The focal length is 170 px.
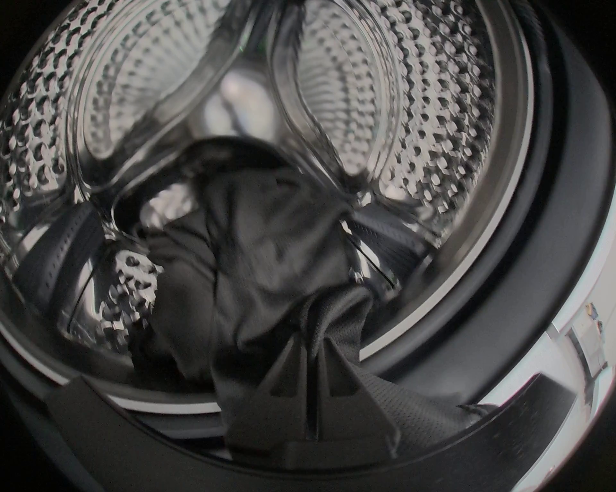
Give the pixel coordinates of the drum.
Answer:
(410,96)

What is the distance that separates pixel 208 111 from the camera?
0.126m

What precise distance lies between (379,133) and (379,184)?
9.5 centimetres

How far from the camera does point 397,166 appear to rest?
23.9 centimetres

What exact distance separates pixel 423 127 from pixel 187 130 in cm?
29.7

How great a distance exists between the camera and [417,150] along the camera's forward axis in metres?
0.198

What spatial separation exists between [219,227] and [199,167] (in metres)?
0.103

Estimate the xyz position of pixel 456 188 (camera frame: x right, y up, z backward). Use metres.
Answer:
(0.185, 0.071, -0.159)

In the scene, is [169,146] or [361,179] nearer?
[169,146]

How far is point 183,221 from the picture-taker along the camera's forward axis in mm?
126

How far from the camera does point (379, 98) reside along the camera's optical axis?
0.697 ft

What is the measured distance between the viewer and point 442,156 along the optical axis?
0.165 meters

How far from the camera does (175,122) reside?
0.113 m

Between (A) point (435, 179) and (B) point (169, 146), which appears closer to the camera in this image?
(B) point (169, 146)

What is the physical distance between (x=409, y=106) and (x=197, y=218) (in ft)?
1.041

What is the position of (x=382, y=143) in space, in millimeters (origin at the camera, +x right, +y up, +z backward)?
(134, 183, -254)

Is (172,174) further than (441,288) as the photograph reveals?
Yes

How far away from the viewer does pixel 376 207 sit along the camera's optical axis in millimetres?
273
